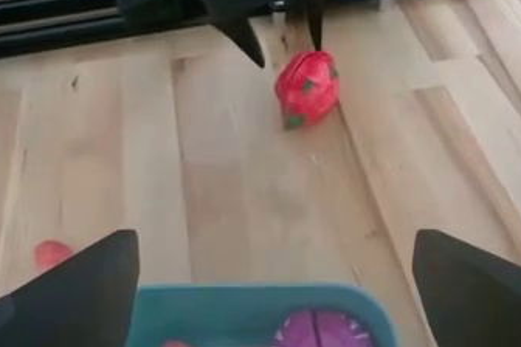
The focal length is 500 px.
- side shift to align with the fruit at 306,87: 4 centimeters to the right
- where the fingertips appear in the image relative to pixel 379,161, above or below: below
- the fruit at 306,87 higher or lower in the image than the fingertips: higher
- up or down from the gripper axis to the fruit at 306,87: down
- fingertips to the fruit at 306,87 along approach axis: 28 centimeters
